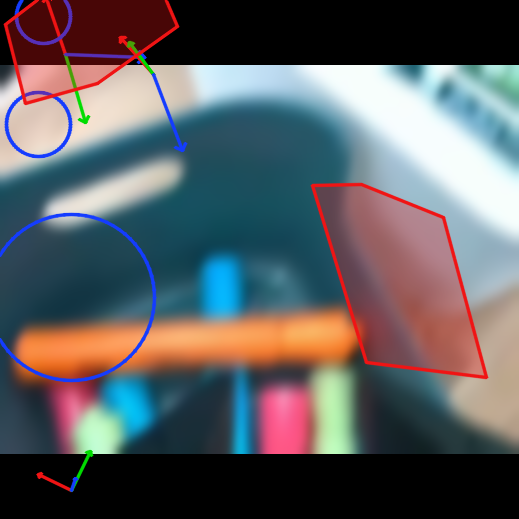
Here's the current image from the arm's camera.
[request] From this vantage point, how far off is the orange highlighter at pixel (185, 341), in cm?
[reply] That's 15.5 centimeters.
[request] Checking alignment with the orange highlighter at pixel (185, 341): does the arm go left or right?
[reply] From what I can see, left.
